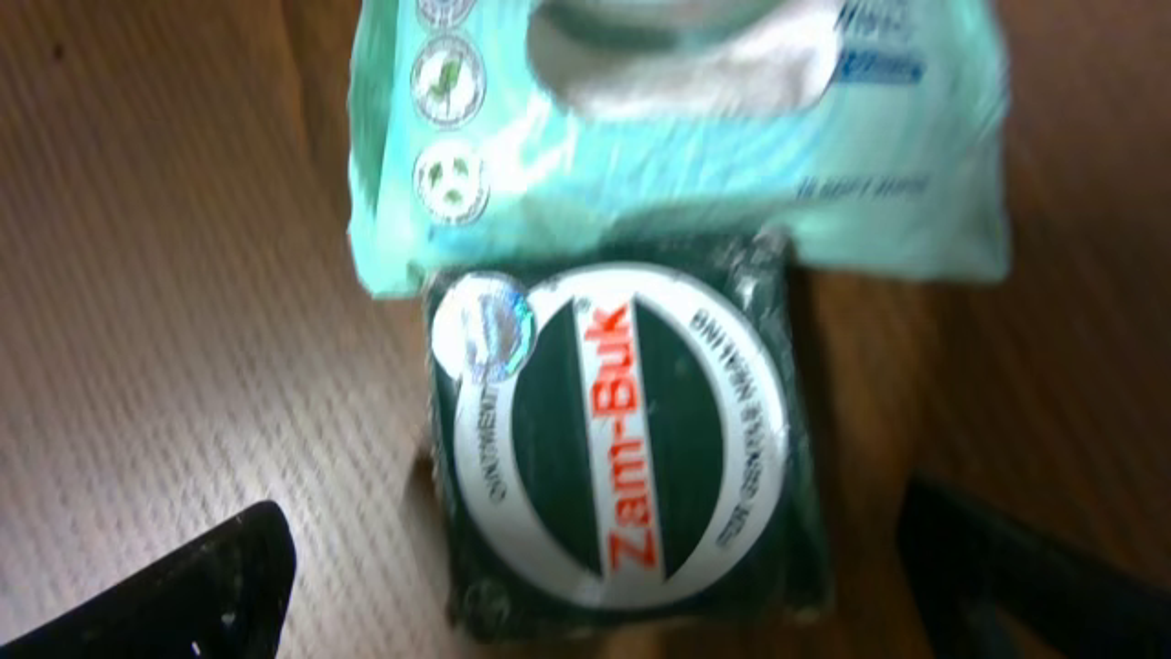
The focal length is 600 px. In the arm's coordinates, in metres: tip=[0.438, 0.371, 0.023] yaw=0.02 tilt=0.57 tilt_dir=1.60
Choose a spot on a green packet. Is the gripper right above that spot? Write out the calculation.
Green packet: at (624, 460)
Where the gripper would land: (579, 541)
Error right in the picture ~ 0.008 m
Error up in the picture ~ 0.014 m
Picture right, in the arm's axes = (cos(yaw), sin(yaw)) = (cos(0.02), sin(0.02)) = (1.000, 0.020)
Picture up, in the arm's axes = (-sin(yaw), cos(yaw)) = (-0.020, 1.000)
Move = error right * picture right + error up * picture up = 0.008 * (1.000, 0.020) + 0.014 * (-0.020, 1.000) = (0.008, 0.014) m
New position = tip + move = (0.438, 0.371) + (0.008, 0.014) = (0.446, 0.385) m
Length of the move = sqrt(0.008**2 + 0.014**2) = 0.016 m
Lined up (within 0.02 m)? 0.016 < 0.02, so yes
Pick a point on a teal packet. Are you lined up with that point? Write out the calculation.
Teal packet: at (522, 162)
Where the gripper would land: (579, 541)
Error right in the picture ~ -0.009 m
Error up in the picture ~ 0.060 m
Picture right, in the arm's axes = (cos(yaw), sin(yaw)) = (cos(0.02), sin(0.02)) = (1.000, 0.020)
Picture up, in the arm's axes = (-sin(yaw), cos(yaw)) = (-0.020, 1.000)
Move = error right * picture right + error up * picture up = -0.009 * (1.000, 0.020) + 0.060 * (-0.020, 1.000) = (-0.010, 0.060) m
New position = tip + move = (0.438, 0.371) + (-0.010, 0.060) = (0.428, 0.431) m
Length of the move = sqrt((-0.010)**2 + 0.060**2) = 0.061 m
Lined up (within 0.02 m)? 0.061 >= 0.02, so no
